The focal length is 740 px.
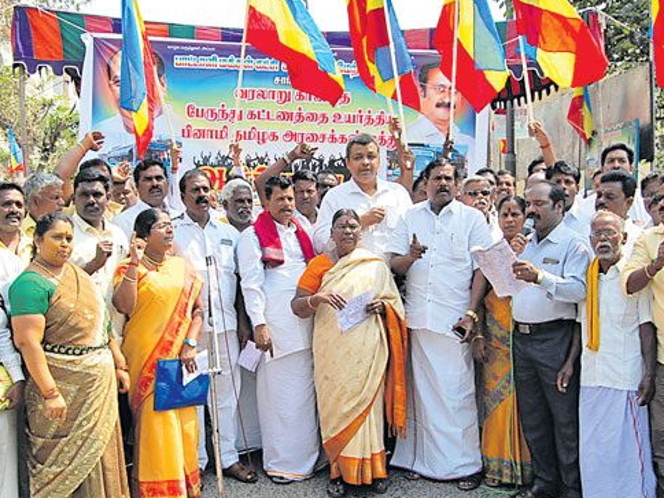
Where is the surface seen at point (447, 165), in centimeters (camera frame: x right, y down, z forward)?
(77, -55, 505)

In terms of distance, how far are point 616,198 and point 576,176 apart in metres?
0.96

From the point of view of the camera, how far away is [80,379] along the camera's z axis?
3.69 m

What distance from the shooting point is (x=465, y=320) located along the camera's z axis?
4725 millimetres

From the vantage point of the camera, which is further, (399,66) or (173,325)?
(399,66)

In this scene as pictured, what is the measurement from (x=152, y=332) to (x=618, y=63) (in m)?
13.2

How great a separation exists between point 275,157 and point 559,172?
427cm

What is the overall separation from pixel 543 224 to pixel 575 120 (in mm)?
6014

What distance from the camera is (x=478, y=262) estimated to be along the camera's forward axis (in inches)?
178

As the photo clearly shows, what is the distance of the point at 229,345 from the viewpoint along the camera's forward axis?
4.99 m

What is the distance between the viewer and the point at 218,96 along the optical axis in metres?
8.98

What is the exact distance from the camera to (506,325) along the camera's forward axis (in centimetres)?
475

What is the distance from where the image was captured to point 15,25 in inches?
366

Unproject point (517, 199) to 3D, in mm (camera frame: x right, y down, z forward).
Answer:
(1145, -301, 4701)

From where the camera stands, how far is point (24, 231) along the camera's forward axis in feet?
15.9

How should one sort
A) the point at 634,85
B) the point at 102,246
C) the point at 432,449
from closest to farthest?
the point at 102,246
the point at 432,449
the point at 634,85

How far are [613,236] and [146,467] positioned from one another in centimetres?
293

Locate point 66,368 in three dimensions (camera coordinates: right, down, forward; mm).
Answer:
(-1343, 603, 3664)

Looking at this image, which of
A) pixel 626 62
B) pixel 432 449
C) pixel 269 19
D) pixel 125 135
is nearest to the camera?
pixel 432 449

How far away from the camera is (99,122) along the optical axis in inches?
324

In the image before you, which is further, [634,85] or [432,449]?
[634,85]

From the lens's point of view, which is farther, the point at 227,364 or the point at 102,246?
the point at 227,364

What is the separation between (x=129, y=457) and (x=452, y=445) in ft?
6.92
